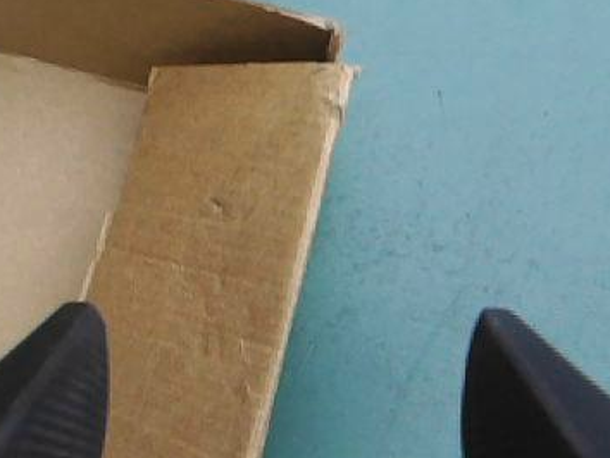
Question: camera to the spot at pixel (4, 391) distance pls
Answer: about 0.093 m

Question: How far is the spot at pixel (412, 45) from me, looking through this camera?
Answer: about 0.374 m

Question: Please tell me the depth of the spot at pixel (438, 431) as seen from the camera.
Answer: about 0.354 m

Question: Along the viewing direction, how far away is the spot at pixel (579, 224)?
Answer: about 0.365 m

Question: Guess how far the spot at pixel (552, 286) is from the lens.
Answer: about 0.362 m

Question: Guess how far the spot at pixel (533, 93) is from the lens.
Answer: about 0.372 m

